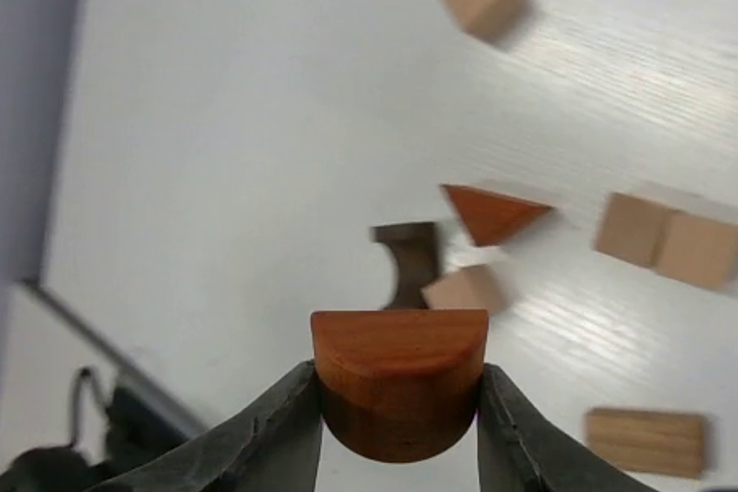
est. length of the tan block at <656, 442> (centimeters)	5.9
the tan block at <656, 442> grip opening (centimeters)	3.2
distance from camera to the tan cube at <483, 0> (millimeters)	330
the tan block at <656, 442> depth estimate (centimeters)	32.7
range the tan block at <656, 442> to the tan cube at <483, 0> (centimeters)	24.6
